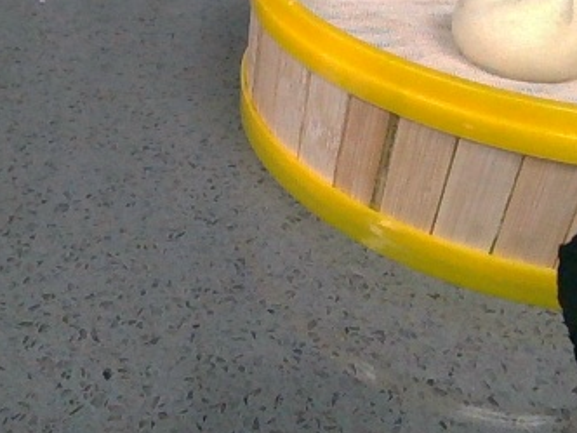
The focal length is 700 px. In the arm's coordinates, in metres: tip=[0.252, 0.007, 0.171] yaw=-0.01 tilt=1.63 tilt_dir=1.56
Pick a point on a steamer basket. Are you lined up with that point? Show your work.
Steamer basket: at (428, 171)
Where the gripper would land if it went straight down: below the image
Error right in the image ≈ 0.060 m
Error up in the image ≈ 0.095 m
Image right, in the arm's axes = (cos(yaw), sin(yaw)) = (cos(-0.01), sin(-0.01)) = (1.000, -0.010)
Image up, in the arm's axes = (-sin(yaw), cos(yaw)) = (0.010, 1.000)
Move = error right × image right + error up × image up = 0.060 × (1.000, -0.010) + 0.095 × (0.010, 1.000) = (0.061, 0.094) m
Target = tip + move = (0.252, 0.007) + (0.061, 0.094) = (0.313, 0.101) m
Length of the move = √(0.061² + 0.094²) = 0.112 m
Lined up (within 0.02 m)? 0.112 ≥ 0.02, so no
